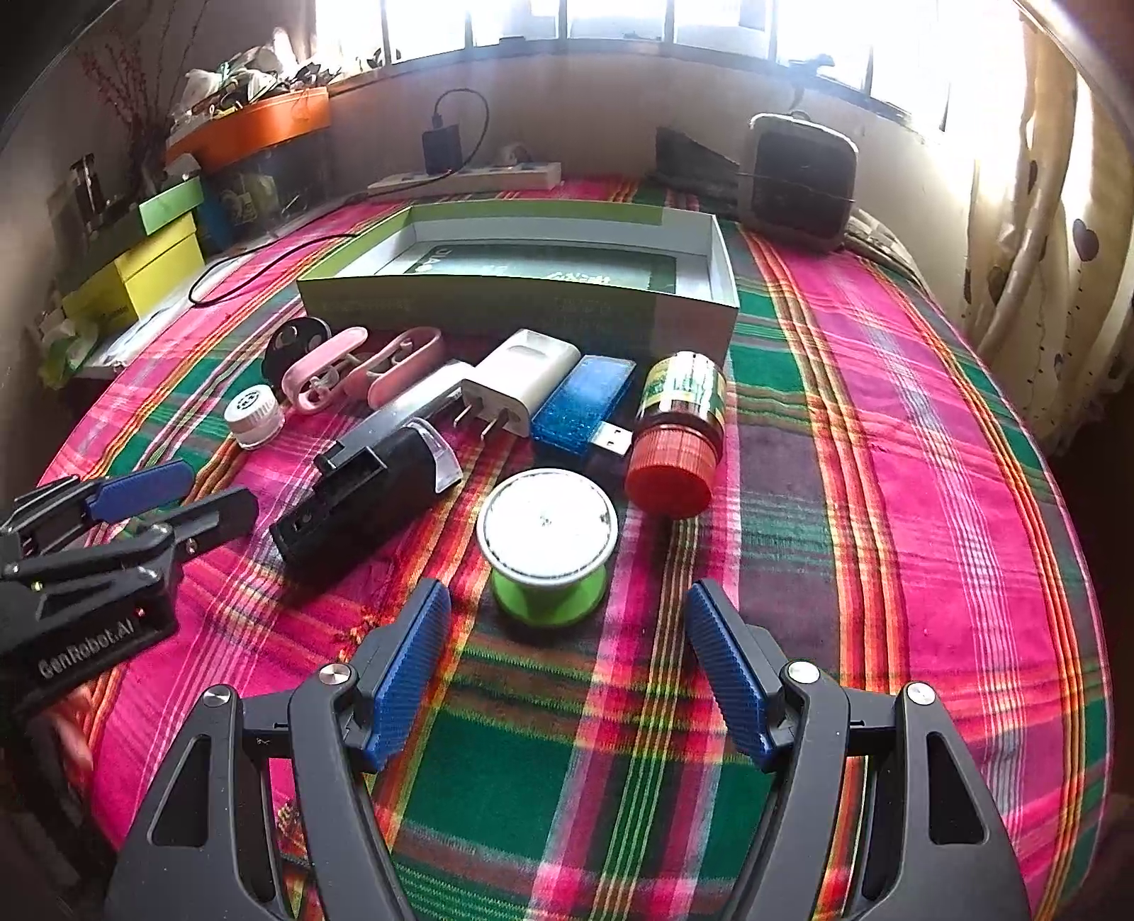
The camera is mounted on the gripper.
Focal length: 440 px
the green-and-white spool aperture needed	1.2 in
